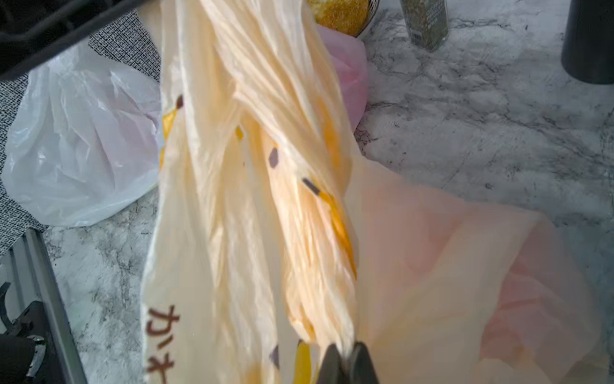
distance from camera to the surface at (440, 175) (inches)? 12.9 inches.
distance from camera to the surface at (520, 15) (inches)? 15.1 inches.
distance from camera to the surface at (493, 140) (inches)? 12.5 inches.
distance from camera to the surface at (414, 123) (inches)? 15.0 inches.
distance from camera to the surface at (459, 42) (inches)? 16.2 inches.
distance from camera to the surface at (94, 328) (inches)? 18.5 inches.
